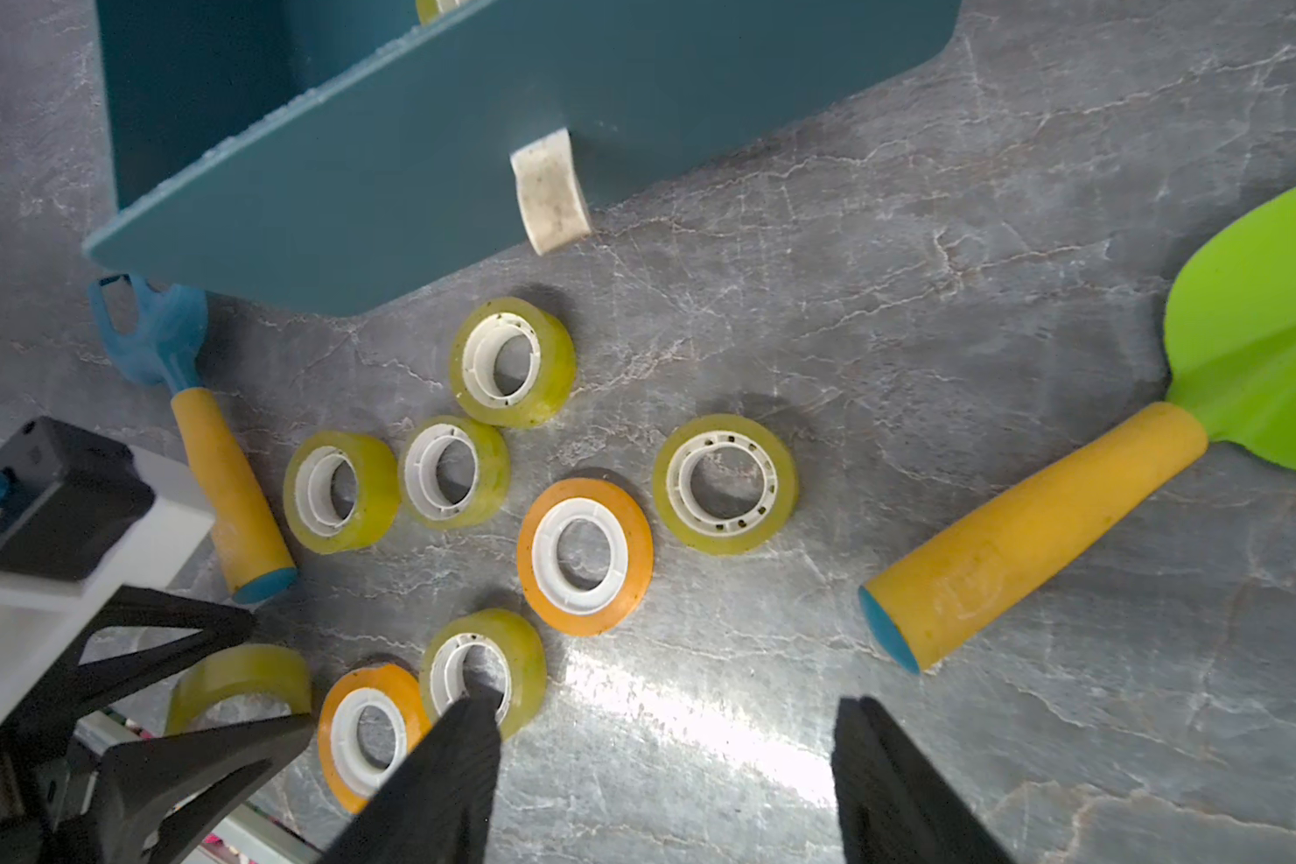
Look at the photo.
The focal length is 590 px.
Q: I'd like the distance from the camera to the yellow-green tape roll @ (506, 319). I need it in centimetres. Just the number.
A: 23.5
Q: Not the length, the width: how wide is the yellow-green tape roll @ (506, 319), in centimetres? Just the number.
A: 5.1
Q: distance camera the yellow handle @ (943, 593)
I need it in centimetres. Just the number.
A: 15.6
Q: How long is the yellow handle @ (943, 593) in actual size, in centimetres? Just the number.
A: 10.5
